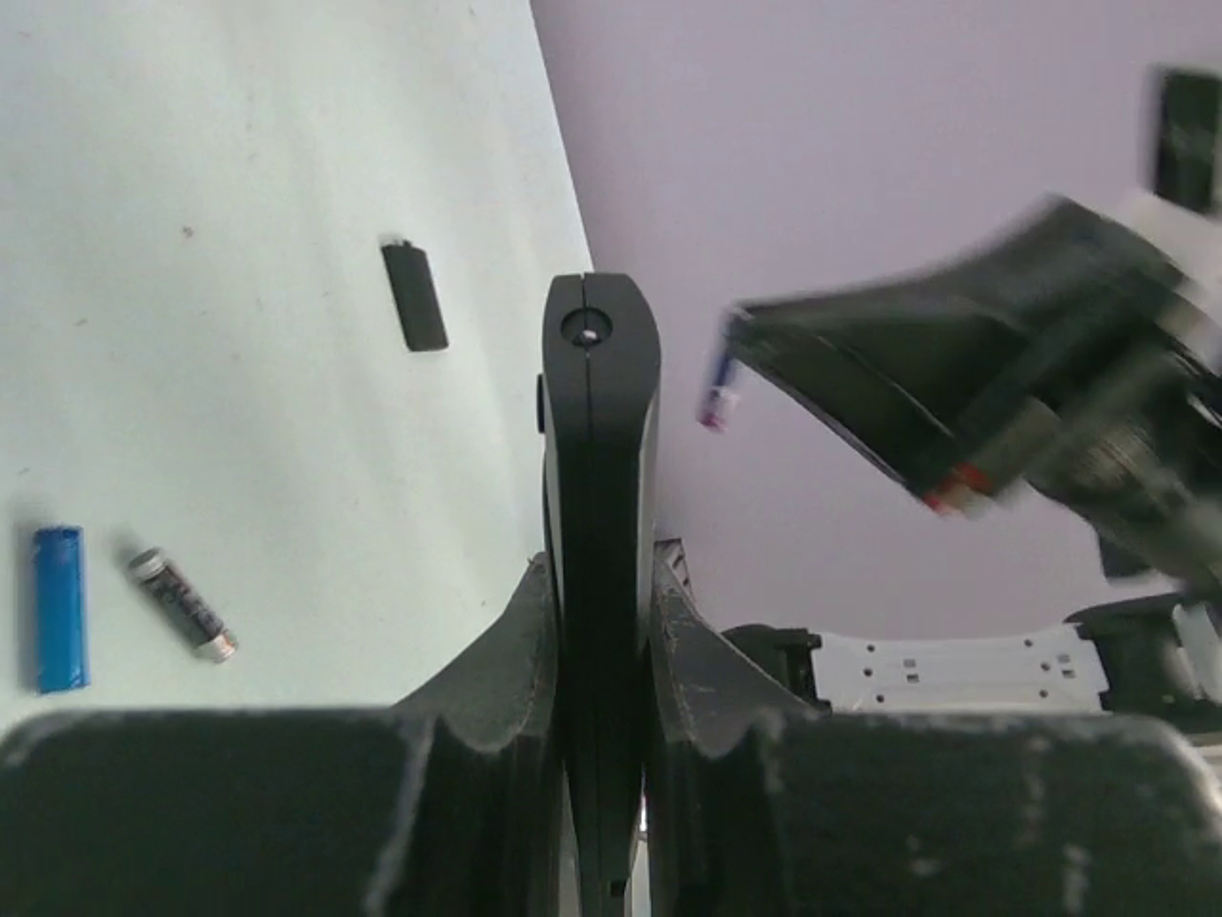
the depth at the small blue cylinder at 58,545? 19.5 cm
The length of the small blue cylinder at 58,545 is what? 4.2 cm
